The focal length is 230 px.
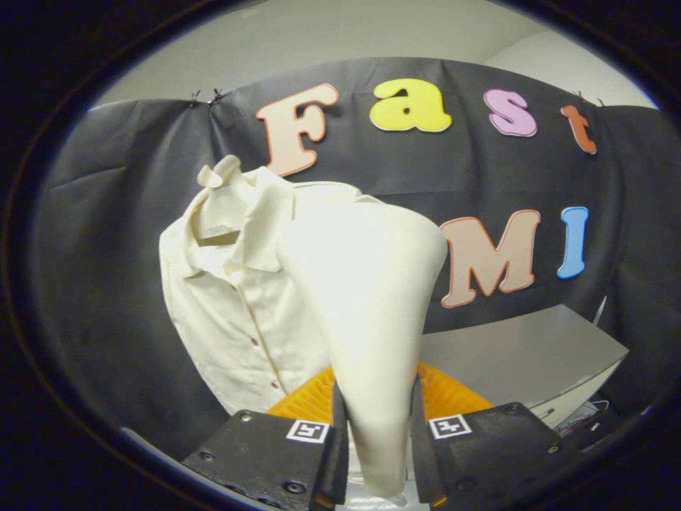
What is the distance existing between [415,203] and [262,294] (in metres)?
0.458

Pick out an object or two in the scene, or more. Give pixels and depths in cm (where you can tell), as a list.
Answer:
- cream garment steamer (368, 298)
- grey tabletop (530, 355): 31.7 cm
- cream buttoned shirt (233, 298): 30.9 cm

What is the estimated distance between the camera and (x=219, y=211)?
1.004ft

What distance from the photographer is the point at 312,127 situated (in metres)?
0.565

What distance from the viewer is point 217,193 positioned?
30.4 cm

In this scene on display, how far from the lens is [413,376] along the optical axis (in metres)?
0.091

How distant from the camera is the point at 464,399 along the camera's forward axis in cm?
7.0

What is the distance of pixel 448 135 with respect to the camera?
19.65 inches

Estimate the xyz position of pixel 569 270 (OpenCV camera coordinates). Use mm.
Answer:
(784, 51, 485)

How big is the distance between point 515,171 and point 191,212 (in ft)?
2.558

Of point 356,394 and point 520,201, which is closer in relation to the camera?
point 356,394

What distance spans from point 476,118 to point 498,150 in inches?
5.20

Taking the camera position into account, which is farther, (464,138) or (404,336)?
(464,138)

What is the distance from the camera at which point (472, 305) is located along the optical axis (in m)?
0.593

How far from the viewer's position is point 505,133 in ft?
1.469

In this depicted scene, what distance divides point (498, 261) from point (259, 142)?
0.839m

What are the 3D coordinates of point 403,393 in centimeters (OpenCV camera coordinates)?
(2.6, 7.4, 8.5)
